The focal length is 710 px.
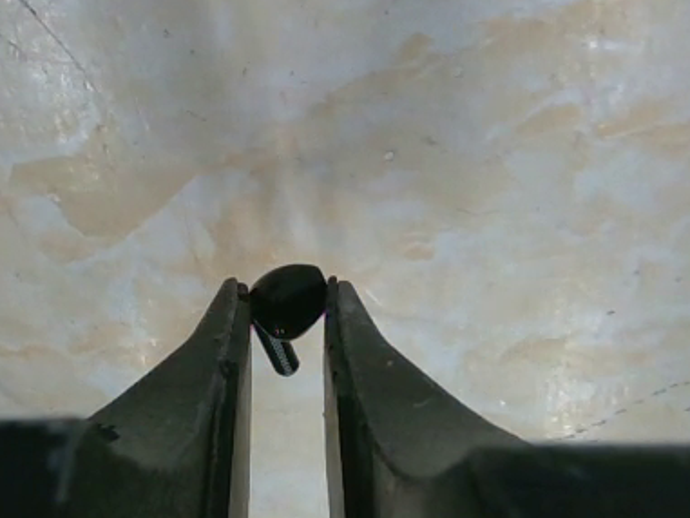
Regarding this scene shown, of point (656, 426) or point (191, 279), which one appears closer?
point (191, 279)

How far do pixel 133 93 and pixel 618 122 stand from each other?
108mm

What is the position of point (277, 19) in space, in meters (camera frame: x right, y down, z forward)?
(-0.014, -0.050, 0.142)

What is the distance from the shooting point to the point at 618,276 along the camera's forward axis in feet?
0.614

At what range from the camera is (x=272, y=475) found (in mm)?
233

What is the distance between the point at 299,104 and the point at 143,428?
0.095 metres

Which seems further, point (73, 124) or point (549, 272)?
point (549, 272)

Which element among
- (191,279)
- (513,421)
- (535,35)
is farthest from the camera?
(513,421)

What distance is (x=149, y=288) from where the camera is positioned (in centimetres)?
18.4

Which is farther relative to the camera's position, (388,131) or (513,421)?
(513,421)

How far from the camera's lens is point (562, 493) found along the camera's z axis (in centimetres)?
3.4

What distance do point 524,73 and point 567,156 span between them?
2.4 centimetres

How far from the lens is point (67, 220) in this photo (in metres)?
0.170

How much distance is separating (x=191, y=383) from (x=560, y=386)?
146 mm

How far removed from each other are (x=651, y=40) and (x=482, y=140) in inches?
1.56

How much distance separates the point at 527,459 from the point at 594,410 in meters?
0.198

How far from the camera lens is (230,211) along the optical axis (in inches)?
6.71

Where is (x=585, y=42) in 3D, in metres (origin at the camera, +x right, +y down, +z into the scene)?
(0.050, -0.045, 0.149)

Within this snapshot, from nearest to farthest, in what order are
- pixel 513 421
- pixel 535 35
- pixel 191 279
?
pixel 535 35, pixel 191 279, pixel 513 421

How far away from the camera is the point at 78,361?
199mm

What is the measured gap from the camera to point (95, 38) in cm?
14.3

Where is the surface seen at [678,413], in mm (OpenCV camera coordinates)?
(98, 45, 220)

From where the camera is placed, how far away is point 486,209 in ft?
0.567
